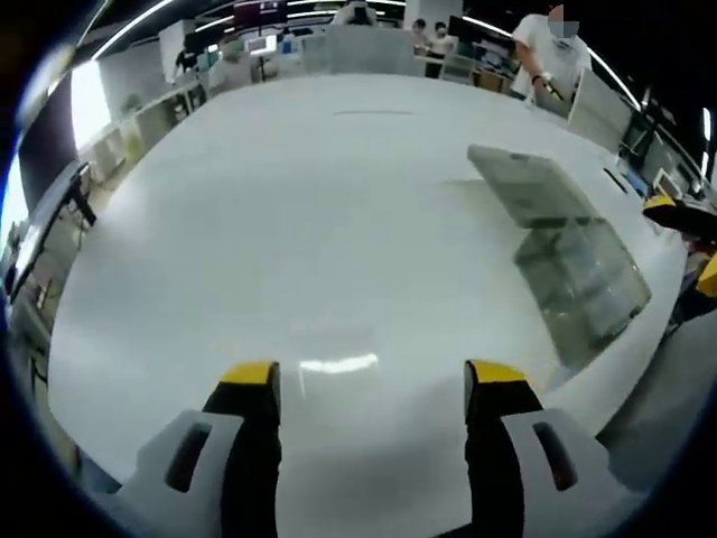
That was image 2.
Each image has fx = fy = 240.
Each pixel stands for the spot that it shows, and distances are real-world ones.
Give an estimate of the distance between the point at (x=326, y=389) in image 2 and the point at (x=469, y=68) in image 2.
341.9 centimeters
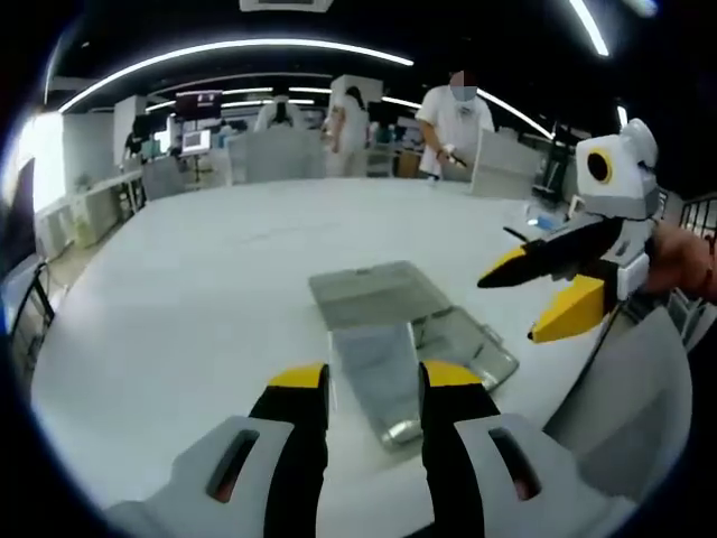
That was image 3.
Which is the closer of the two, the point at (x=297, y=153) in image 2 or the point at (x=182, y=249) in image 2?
the point at (x=182, y=249) in image 2
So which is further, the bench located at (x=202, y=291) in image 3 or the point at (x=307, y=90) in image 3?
the point at (x=307, y=90) in image 3
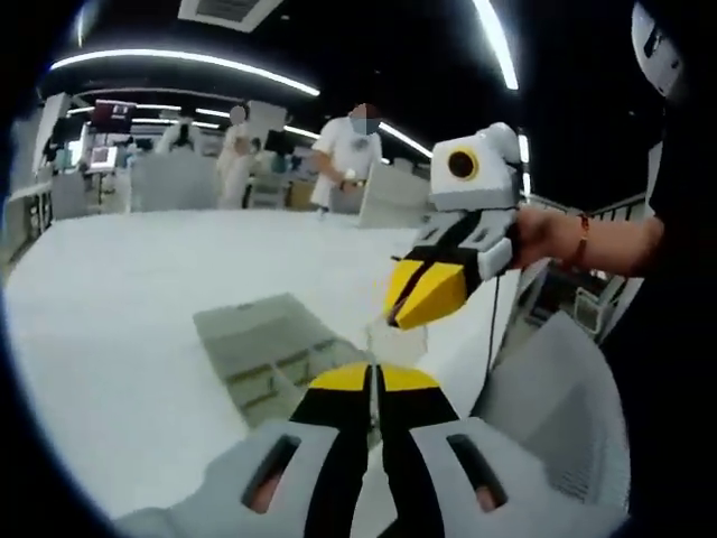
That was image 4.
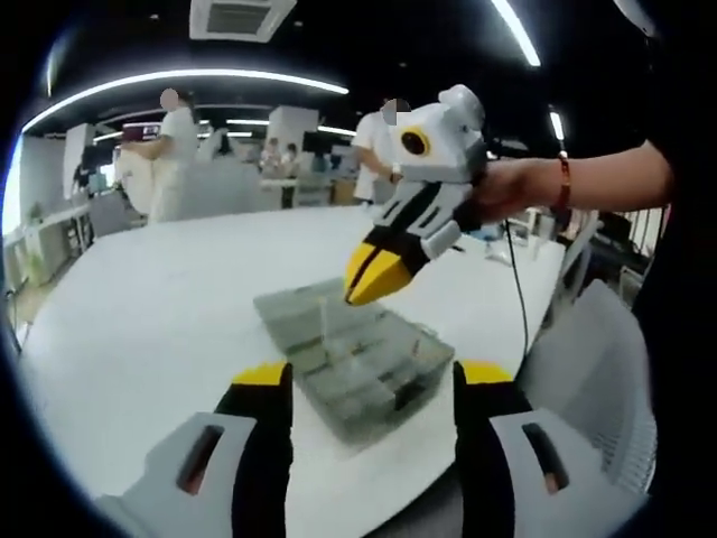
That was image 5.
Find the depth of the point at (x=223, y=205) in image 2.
22.3 centimeters
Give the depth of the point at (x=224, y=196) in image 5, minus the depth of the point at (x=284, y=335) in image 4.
77.8 centimeters
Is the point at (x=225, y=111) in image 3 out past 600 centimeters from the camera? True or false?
false
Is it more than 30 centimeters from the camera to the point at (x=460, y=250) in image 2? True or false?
false
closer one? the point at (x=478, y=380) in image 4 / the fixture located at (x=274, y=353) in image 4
the fixture located at (x=274, y=353) in image 4
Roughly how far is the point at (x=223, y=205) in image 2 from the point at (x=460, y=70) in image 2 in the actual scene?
322.1 centimeters
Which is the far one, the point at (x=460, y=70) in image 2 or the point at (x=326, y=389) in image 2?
the point at (x=460, y=70) in image 2
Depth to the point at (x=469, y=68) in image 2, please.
205.8 centimeters
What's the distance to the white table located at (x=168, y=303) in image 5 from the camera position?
32.4 centimeters
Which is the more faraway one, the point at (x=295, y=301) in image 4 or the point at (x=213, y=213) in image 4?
the point at (x=213, y=213) in image 4
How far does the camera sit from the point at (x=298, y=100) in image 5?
371.5 centimeters
